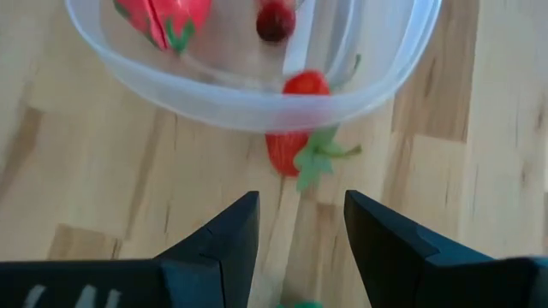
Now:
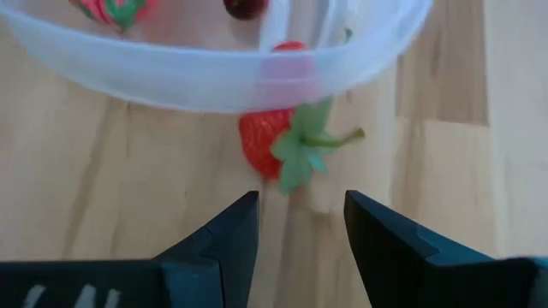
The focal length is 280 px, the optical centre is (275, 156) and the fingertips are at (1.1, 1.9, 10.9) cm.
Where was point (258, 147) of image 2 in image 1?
[281, 157]
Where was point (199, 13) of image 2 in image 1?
[237, 33]
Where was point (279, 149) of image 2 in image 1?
[297, 160]
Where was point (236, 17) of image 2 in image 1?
[266, 40]
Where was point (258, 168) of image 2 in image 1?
[279, 171]
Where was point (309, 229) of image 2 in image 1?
[315, 216]
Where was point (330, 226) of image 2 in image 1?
[332, 214]
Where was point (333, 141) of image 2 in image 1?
[338, 153]
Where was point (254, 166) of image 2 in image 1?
[277, 169]
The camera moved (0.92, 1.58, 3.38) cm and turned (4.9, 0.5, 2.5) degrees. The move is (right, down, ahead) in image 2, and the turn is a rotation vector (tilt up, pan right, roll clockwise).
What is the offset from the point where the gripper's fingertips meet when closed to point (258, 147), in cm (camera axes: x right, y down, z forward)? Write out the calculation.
Same point in image 1: (281, 157)
Lens distortion: small
Without the rotation = (281, 157) rotated by (-4.9, -0.5, -2.5) degrees = (279, 181)
Shift in y = 181 - 147 = 34 px
Pixels from centre = 181 - 156 = 25 px
Depth = (focal length * move down - pixels from centre * move ahead) / shift = (280 * 1.58 - 25 * 3.38) / 34 = (442.4 - 84.5) / 34 = 357.9 / 34 = 10.5 cm
Right of the camera = (x - centre x) * depth / focal length = (258 - 275) * 10.5 / 280 = -0.6 cm
Down from the camera = (y - centre y) * depth / focal length = (147 - 156) * 10.5 / 280 = -0.3 cm
Offset = (right, down, depth) - fingertips = (-0.6, -0.3, 10.5) - (1.1, 1.9, 10.9) = (-1.7, -2.2, -0.4) cm
Between the fingers? no
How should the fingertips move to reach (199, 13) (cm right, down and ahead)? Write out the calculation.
Same point in image 1: (237, 33)
Lens distortion: small
Without the rotation = (237, 33) rotated by (-4.9, -0.5, -2.5) degrees = (231, 62)
Shift in y = 62 - 13 = 49 px
Pixels from centre = 62 - 156 = -94 px
Depth = (focal length * move down - pixels from centre * move ahead) / shift = (280 * 1.58 - (-94) * 3.38) / 49 = (442.4 - (-317.72)) / 49 = 760.12 / 49 = 15.5 cm
Right of the camera = (x - centre x) * depth / focal length = (199 - 275) * 15.5 / 280 = -4.2 cm
Down from the camera = (y - centre y) * depth / focal length = (13 - 156) * 15.5 / 280 = -7.9 cm
Offset = (right, down, depth) - fingertips = (-4.2, -7.9, 15.5) - (1.1, 1.9, 10.9) = (-5.3, -9.8, 4.6) cm
Between the fingers? no
